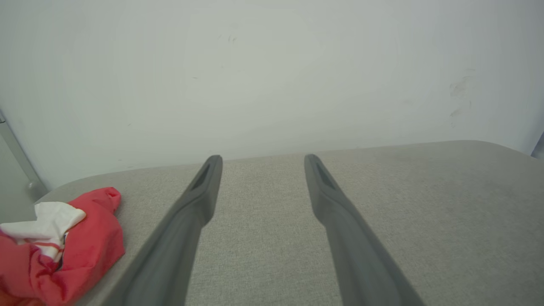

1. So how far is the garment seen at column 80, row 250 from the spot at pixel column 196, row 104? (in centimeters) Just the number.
44.6
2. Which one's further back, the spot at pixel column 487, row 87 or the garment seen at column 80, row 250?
spot at pixel column 487, row 87
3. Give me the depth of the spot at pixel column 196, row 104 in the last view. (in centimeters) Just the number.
59.2
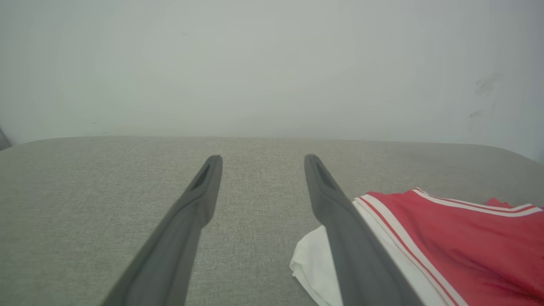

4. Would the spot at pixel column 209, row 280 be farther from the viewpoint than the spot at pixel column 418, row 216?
No
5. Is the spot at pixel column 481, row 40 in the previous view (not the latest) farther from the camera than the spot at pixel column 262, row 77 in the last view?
Yes
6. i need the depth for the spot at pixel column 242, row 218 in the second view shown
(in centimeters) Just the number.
22.1
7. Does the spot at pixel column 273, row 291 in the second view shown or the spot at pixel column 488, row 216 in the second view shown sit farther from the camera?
spot at pixel column 488, row 216 in the second view shown
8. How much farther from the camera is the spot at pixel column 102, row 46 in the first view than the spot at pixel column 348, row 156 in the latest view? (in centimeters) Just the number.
14.7
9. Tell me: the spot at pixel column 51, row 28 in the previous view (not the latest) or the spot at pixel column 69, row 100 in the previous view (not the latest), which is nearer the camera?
spot at pixel column 51, row 28 in the previous view (not the latest)
